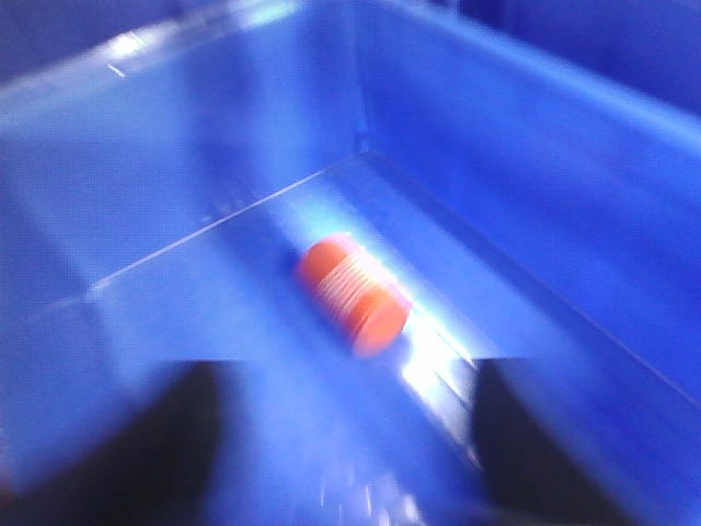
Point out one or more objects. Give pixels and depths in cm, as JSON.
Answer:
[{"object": "blue bin", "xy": [526, 164], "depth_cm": 33.8}]

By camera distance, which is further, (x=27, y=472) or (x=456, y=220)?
(x=456, y=220)

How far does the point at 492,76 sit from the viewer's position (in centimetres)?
32.3

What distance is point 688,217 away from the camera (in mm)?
260

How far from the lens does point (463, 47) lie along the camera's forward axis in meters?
0.34

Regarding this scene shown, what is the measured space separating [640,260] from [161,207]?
0.34 meters

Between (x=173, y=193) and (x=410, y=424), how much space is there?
0.25m

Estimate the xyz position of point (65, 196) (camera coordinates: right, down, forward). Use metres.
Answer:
(-0.190, -0.029, 0.387)

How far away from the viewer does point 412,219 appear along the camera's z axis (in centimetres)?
45.2

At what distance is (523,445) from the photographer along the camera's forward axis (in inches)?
3.68

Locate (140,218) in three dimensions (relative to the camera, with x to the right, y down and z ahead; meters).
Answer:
(-0.154, -0.016, 0.433)

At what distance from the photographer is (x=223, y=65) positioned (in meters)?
0.40

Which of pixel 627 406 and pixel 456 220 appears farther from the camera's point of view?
pixel 456 220

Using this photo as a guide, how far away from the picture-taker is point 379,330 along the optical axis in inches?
14.16

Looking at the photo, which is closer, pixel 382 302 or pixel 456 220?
pixel 382 302

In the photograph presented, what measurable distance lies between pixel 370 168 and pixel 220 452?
0.41 m

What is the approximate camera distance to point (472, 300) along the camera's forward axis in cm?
39.1

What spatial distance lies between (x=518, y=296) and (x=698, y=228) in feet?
0.48
